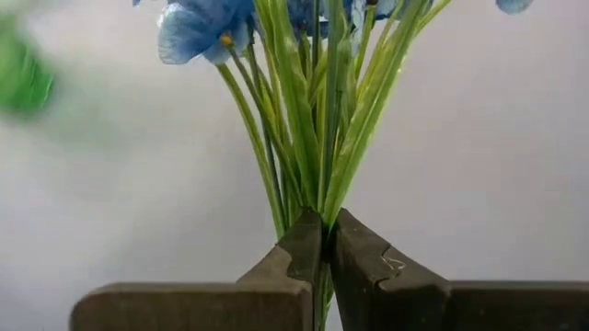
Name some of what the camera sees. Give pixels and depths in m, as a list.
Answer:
- green stems (313,119): 0.105 m

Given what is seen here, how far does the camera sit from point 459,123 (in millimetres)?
242

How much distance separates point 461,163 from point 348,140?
0.176m

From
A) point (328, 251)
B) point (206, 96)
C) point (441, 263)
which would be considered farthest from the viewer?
point (206, 96)

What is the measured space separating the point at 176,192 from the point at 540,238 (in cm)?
28.0

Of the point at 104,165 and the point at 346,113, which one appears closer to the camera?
the point at 346,113

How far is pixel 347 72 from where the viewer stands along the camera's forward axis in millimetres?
99

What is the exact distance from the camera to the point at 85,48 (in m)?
0.255

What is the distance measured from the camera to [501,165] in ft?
0.772

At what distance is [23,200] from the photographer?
0.747 ft

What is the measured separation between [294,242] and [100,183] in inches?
8.55

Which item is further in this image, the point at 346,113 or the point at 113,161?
the point at 113,161

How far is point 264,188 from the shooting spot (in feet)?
0.756

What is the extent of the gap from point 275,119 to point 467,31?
9.39 inches

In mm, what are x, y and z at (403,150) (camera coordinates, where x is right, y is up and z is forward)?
(85, 14, 237)

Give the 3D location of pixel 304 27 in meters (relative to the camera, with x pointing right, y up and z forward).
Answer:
(0.002, 0.047, 0.100)

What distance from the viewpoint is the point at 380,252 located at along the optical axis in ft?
0.234

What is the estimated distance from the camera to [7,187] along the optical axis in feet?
0.754
